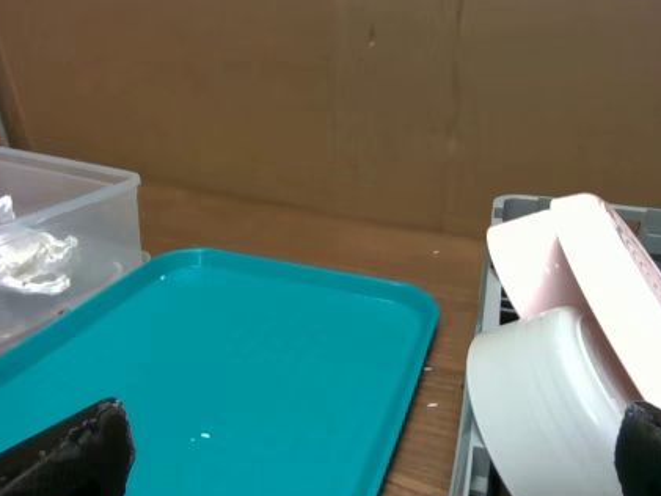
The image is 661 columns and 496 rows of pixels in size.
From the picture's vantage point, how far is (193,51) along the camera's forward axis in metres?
0.684

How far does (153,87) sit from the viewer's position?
73.5 centimetres

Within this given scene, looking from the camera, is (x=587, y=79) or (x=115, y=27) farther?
(x=115, y=27)

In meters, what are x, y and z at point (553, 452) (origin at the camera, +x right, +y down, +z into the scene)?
(0.083, 0.076, 0.183)

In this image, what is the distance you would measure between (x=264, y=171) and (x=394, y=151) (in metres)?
0.194

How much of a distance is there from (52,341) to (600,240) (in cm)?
41.1

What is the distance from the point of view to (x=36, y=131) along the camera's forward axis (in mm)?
874

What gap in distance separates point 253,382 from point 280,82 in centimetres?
40.5

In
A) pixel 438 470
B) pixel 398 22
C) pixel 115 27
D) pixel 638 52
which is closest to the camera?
pixel 438 470

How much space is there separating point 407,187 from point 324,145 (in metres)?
0.121

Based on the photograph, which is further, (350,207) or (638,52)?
(350,207)

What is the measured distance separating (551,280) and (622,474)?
23.9 centimetres

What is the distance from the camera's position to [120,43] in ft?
2.397

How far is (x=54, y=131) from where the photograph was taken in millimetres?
857

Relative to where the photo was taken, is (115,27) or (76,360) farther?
(115,27)

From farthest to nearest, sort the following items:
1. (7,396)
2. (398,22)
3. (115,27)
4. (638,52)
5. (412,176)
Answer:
(115,27)
(412,176)
(398,22)
(638,52)
(7,396)

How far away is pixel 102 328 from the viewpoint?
453 millimetres

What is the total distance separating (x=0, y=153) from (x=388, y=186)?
445 mm

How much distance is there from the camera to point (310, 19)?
59.8 cm

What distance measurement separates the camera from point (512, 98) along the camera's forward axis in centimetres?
53.6

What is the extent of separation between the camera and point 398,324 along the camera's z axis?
0.447 m

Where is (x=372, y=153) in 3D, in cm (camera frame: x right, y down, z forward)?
(5.4, -11.8, 63.1)

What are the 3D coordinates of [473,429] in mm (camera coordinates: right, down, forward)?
(60, 75, 208)
